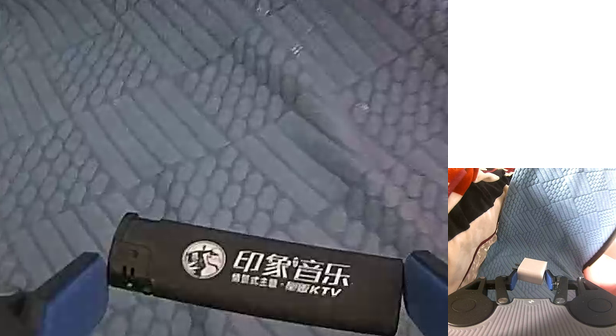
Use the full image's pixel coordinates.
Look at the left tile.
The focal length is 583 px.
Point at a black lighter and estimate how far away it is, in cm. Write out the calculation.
Position in the image: (259, 274)
Opposite edges: (249, 316), (262, 238)
Size in the image = √((262 - 249)² + (316 - 238)²) = 79 px
Actual size ≈ 1.8 cm
Distance from the camera = focal length · actual size / size in the image = 583 · 1.8 / 79 = 13.3 cm
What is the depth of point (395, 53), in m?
0.31
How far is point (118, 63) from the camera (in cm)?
34.0
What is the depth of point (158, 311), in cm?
23.9
